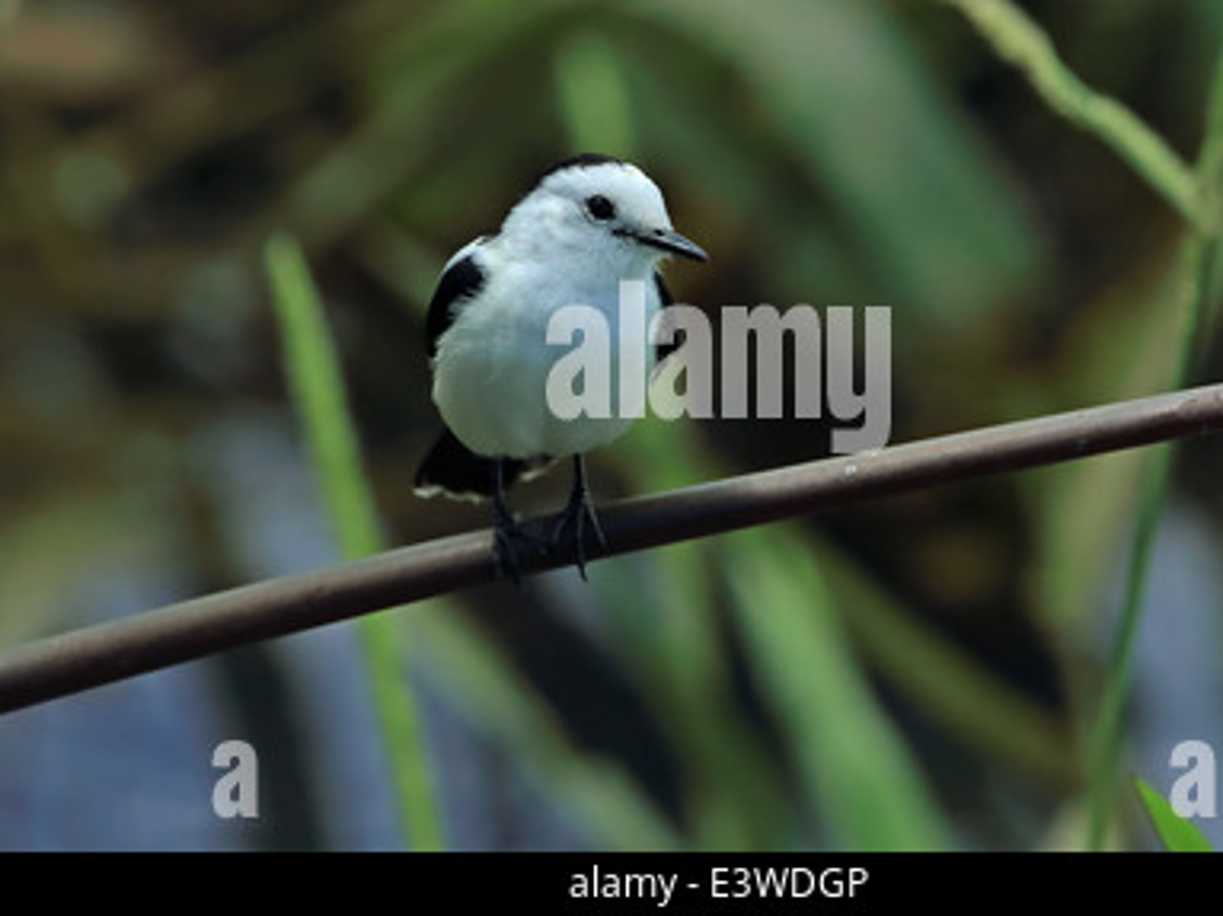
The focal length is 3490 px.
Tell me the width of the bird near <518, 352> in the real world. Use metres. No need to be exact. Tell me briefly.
Probably around 0.06 meters.
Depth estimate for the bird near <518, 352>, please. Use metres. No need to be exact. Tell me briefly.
Somewhere near 0.86 meters.
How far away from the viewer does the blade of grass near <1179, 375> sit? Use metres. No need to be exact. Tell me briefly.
About 0.80 meters.
